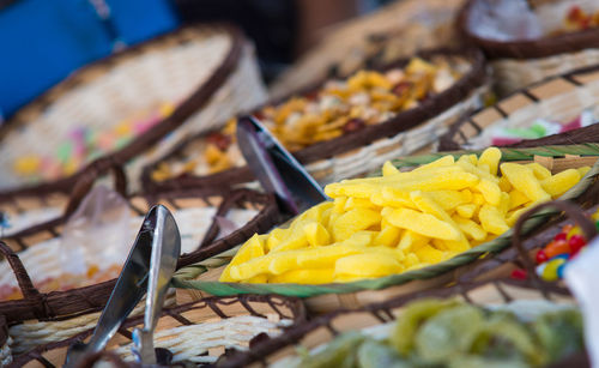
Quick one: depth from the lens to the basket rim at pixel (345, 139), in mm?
~997 mm

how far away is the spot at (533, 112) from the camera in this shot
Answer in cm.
~99.9 cm

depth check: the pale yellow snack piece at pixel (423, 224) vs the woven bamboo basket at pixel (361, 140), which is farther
The woven bamboo basket

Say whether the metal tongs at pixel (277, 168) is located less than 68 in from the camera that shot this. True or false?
True

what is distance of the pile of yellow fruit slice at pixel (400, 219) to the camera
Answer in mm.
~771 mm

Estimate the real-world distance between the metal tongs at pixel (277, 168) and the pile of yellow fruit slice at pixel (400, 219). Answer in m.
~0.216 m

